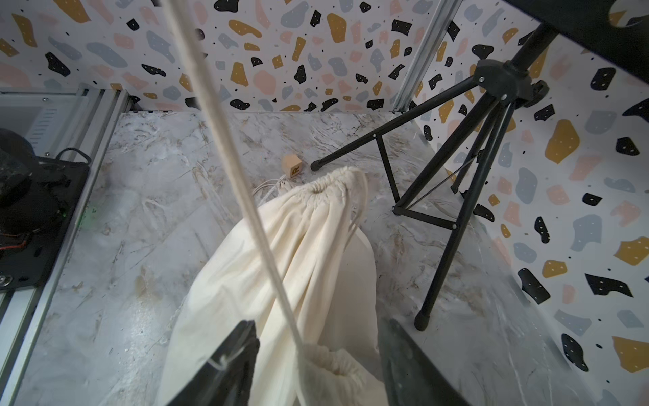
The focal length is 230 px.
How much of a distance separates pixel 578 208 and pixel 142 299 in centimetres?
65.4

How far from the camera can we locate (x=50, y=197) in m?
0.332

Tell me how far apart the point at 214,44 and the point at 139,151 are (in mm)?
260

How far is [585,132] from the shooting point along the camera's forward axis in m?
0.337

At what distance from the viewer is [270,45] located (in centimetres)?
51.5

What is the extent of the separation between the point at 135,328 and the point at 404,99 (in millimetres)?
756

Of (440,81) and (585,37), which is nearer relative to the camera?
(585,37)

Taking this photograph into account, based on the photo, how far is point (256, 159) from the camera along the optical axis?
1.554 ft

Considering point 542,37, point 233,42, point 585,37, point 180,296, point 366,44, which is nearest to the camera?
point 585,37

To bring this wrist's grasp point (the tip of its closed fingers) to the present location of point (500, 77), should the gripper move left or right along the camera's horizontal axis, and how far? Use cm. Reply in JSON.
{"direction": "right", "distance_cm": 19.7}

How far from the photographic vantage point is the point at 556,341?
15.19 inches

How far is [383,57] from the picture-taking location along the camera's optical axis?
23.13 inches

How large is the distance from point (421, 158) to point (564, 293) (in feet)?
1.112

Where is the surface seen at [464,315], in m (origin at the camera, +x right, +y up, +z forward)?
(0.237, -0.173, 0.370)

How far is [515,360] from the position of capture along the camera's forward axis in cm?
34.6

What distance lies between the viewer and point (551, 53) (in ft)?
1.201

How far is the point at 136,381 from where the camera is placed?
0.264 m

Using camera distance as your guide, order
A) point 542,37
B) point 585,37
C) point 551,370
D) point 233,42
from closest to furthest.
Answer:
1. point 585,37
2. point 542,37
3. point 551,370
4. point 233,42

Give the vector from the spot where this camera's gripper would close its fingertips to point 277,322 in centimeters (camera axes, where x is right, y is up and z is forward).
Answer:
(-2.6, -1.9, 4.4)

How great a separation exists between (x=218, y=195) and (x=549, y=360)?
1.954ft

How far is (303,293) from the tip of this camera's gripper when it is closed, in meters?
0.042

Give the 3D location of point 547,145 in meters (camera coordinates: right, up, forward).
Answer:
(0.385, 0.089, 0.383)

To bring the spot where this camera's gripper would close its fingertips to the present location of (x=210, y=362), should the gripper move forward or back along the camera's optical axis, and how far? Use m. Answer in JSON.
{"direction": "back", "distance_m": 0.028}

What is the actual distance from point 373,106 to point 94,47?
25.97 inches

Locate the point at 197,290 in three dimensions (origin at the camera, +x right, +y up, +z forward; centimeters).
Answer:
(-9.0, -6.0, 16.7)

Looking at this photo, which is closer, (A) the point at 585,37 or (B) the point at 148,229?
(A) the point at 585,37

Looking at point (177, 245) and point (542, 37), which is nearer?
point (542, 37)
